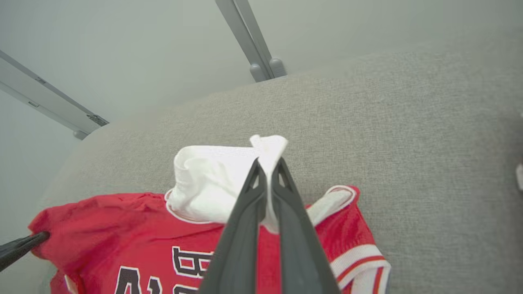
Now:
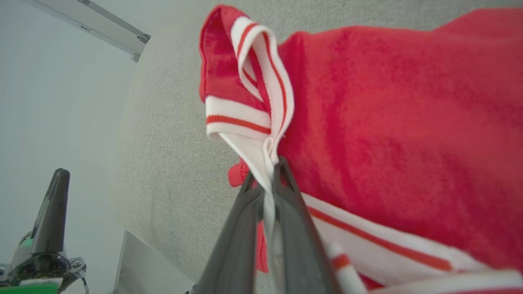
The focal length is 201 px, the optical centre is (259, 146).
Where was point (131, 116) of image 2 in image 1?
hidden
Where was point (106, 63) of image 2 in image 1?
[45, 137]
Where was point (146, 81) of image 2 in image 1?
[67, 179]
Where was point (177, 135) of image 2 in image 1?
hidden
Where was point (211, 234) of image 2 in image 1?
out of view
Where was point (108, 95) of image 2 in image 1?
[37, 168]
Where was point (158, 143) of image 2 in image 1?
hidden
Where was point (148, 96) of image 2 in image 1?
[63, 196]
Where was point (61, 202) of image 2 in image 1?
out of view
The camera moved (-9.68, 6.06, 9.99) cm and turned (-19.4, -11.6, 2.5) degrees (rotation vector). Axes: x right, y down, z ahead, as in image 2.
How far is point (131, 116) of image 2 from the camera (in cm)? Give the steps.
Same point in image 1: hidden, so can't triangulate
Estimated depth ≈ 39.0 cm
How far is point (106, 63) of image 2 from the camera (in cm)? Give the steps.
Same point in image 1: (45, 137)
Lens distortion: too large to triangulate
Estimated depth ≈ 95.6 cm
